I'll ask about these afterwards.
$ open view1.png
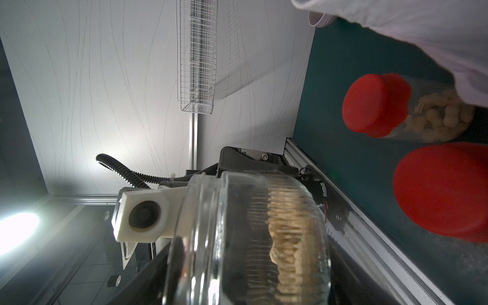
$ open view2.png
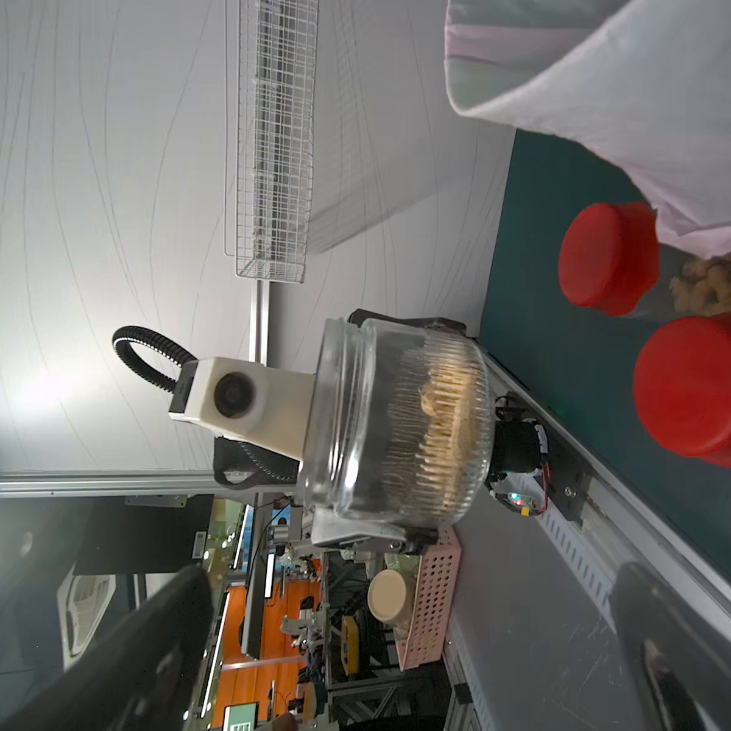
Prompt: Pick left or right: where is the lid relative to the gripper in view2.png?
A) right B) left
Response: A

